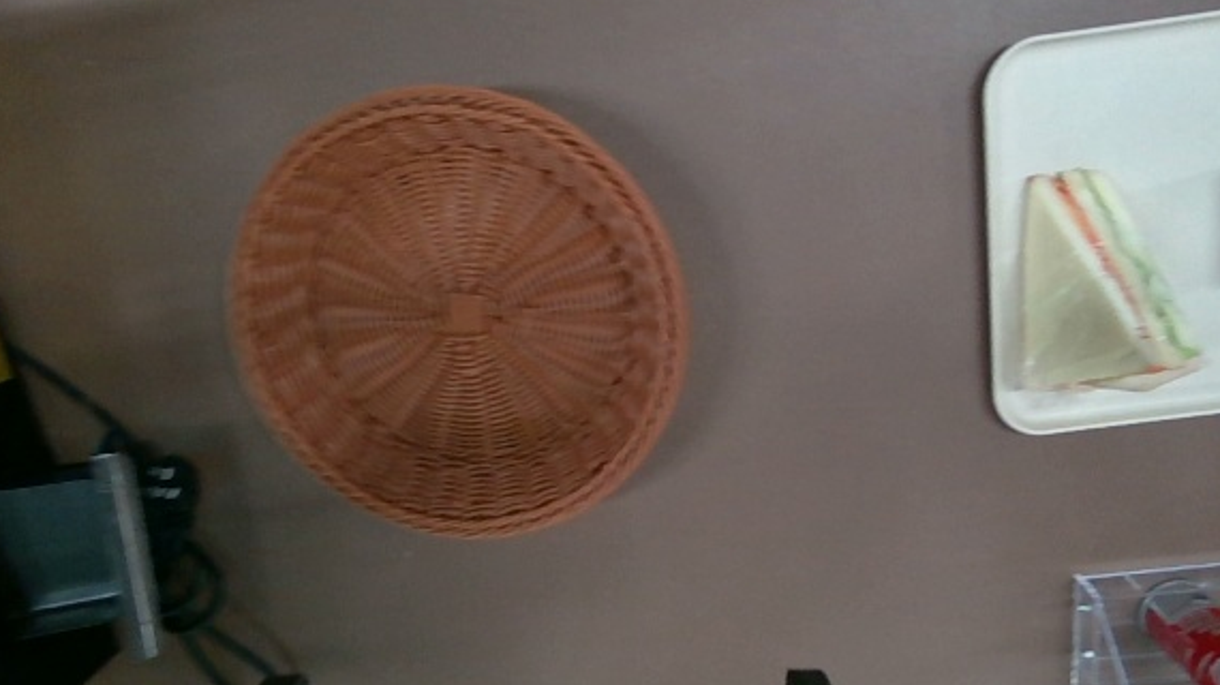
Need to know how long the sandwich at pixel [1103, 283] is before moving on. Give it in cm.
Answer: About 13.5 centimetres.
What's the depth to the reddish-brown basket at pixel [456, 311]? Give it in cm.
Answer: About 56.4 centimetres.
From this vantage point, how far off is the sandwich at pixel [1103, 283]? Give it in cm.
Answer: About 51.1 centimetres.
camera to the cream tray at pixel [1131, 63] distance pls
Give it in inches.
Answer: About 20.6 inches.
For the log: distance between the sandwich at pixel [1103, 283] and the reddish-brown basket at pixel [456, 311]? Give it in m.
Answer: About 0.416 metres.
